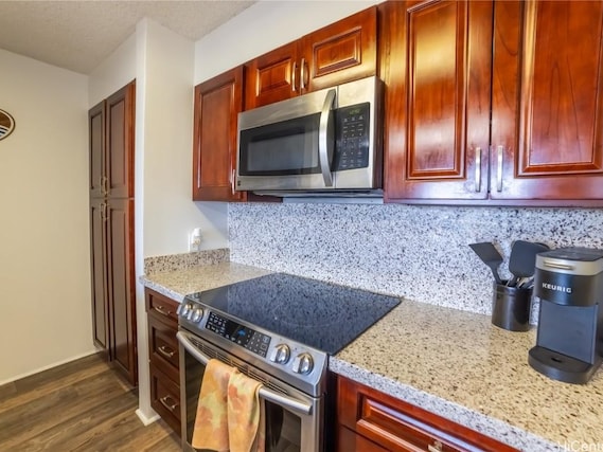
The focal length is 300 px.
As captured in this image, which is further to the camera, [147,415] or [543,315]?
[147,415]

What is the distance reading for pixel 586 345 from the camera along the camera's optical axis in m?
0.76

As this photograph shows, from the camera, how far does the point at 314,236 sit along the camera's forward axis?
1694 mm

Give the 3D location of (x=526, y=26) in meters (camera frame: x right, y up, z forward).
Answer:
(0.62, 0.55, 0.81)

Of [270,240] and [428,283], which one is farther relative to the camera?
[270,240]

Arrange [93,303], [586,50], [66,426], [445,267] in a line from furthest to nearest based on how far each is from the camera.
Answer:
[93,303] > [66,426] > [445,267] > [586,50]

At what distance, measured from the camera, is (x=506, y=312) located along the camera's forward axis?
1030mm

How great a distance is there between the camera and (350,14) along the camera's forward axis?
126 centimetres

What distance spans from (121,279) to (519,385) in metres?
2.23

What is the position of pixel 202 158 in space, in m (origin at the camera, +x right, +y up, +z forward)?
(-0.61, 0.42, 1.87)

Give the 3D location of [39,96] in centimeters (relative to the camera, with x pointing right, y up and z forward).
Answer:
(-201, 99, 230)

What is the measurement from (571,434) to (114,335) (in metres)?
2.59

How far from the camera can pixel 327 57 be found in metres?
1.25

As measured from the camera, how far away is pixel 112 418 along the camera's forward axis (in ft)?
6.22

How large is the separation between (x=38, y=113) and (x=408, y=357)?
301 cm

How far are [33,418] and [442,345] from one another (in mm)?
2488

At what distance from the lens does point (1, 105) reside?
214 cm

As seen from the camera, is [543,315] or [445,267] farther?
[445,267]

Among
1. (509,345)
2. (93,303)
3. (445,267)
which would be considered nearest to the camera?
(509,345)

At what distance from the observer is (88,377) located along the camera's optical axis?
2.34 meters

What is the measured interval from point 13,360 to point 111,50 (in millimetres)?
2415

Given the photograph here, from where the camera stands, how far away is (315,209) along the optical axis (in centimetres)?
169

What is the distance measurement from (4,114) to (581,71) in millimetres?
3176
